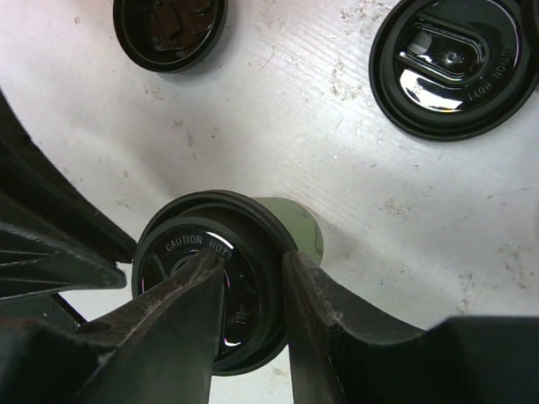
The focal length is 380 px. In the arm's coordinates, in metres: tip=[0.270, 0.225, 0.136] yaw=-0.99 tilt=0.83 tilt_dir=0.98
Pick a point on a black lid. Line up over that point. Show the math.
Black lid: pixel (168, 30)
Spot straight below the gripper: (257, 254)
Offset right in the image ≈ -0.120 m
Offset up in the image ≈ 0.136 m
Image right, in the arm's axes = (cos(yaw), sin(yaw)) = (cos(-0.99), sin(-0.99)) = (0.549, -0.836)
Image up, in the arm's axes = (-sin(yaw), cos(yaw)) = (0.836, 0.549)
Move = offset right × image right + offset up × image up = -0.120 × (0.549, -0.836) + 0.136 × (0.836, 0.549) = (0.048, 0.175) m
New position = tip + move = (0.270, 0.225) + (0.048, 0.175) = (0.318, 0.400) m
Length of the move = √(0.048² + 0.175²) = 0.181 m
Lined up before moving (within 0.02 m)? 0.181 ≥ 0.02, so no
